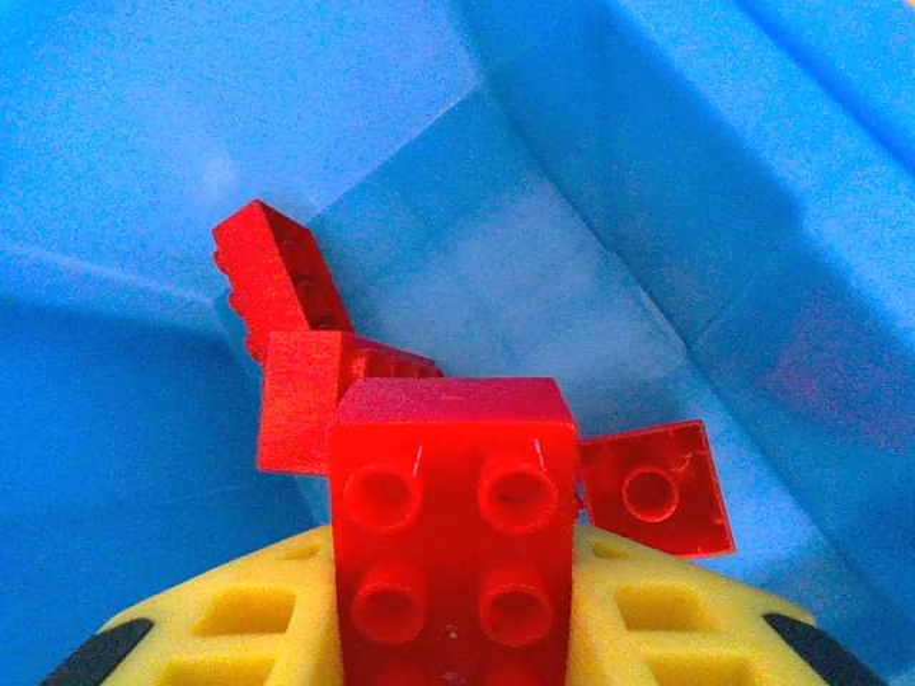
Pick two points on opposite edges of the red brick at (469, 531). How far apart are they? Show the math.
Physical span: about 3.0 cm
Opposite edges: (333, 531), (572, 531)
Span in pixels = 572 - 333 = 239 px
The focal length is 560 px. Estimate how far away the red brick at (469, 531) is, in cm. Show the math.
Distance from the camera = focal length * physical span / span in pixels = 560 * 3.0 / 239 = 7.0 cm
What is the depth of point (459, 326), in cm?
18.1
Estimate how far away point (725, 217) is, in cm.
7.5
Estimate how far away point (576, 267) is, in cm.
17.1
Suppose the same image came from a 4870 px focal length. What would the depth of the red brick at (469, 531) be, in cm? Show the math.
Distance from the camera = focal length * physical span / span in pixels = 4870 * 3.0 / 239 = 61.1 cm
